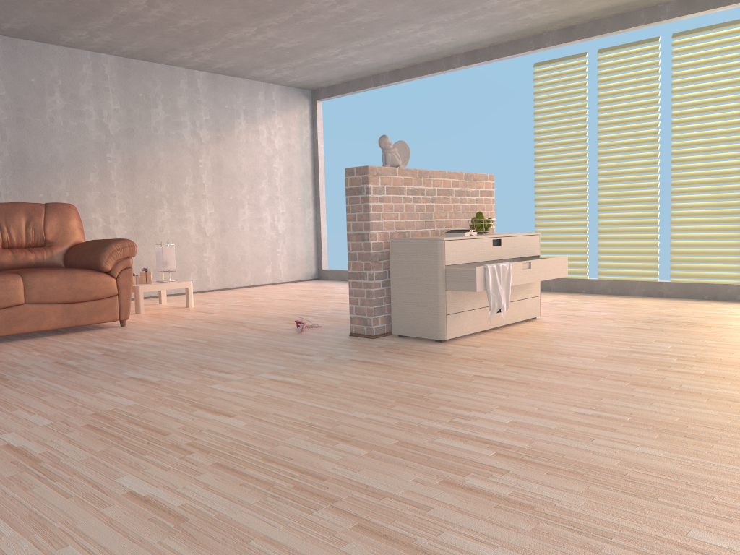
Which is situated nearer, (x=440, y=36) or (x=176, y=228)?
(x=440, y=36)

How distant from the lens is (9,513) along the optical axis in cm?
161

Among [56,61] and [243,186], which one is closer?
[56,61]

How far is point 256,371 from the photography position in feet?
10.3

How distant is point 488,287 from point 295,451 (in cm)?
192

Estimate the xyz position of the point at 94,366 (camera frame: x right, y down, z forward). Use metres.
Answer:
(-1.45, 0.47, 3.37)

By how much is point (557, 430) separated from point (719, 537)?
0.75 metres

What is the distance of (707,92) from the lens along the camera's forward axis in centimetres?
521

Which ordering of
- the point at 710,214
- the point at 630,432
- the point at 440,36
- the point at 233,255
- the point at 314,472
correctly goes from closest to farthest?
the point at 314,472, the point at 630,432, the point at 710,214, the point at 440,36, the point at 233,255

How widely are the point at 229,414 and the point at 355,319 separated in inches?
66.7

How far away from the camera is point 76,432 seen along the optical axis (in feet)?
7.40

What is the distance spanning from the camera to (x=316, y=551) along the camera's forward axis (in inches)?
54.1

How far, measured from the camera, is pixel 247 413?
2.42 m

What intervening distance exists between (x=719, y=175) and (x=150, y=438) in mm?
4872

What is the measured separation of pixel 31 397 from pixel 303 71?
5.39m

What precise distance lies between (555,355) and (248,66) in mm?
5130

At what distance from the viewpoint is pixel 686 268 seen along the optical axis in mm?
5413

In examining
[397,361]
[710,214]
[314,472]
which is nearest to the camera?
[314,472]

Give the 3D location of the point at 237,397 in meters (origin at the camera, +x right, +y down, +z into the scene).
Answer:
(-0.55, 0.50, 2.66)

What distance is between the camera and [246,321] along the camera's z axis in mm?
4873

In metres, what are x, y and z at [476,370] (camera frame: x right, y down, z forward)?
(0.50, 0.44, 3.02)

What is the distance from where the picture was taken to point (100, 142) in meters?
6.34

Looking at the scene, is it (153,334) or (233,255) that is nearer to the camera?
(153,334)
